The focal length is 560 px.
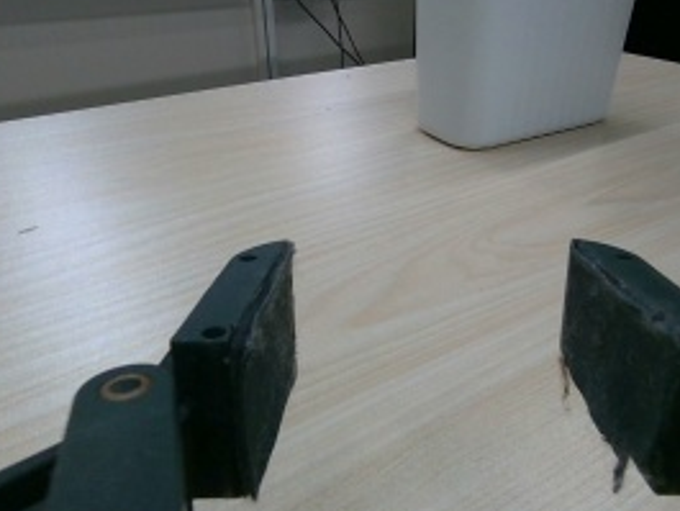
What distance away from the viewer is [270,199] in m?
0.303

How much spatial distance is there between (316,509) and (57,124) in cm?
37.6

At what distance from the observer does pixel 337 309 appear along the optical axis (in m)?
0.218

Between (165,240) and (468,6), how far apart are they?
207 mm

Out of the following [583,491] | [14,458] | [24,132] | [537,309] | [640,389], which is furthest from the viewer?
[24,132]

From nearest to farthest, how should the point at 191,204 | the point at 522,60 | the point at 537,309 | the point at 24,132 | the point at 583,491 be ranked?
1. the point at 583,491
2. the point at 537,309
3. the point at 191,204
4. the point at 522,60
5. the point at 24,132

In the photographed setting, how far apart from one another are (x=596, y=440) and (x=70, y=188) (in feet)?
0.961

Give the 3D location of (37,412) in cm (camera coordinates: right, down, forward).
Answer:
(-9.3, 4.8, 18.1)

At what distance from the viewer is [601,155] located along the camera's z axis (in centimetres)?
34.5

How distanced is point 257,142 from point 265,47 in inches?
51.61

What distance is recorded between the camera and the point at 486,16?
1.002 ft

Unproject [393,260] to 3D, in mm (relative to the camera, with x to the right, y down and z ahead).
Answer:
(24, 2, 247)

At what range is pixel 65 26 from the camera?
1333 millimetres

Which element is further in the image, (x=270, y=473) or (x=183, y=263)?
(x=183, y=263)

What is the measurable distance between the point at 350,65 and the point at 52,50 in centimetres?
80.1

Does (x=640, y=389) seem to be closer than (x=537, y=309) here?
Yes

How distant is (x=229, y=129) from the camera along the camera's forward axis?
40.2 cm

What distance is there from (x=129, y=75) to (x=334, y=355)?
4.737ft

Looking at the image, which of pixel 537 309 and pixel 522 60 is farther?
pixel 522 60

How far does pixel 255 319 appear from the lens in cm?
7.9

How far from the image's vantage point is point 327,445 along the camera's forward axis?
0.164 m

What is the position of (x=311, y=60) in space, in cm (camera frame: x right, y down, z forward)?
(-8.1, -58.1, 165.7)

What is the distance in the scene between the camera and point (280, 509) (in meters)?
0.147
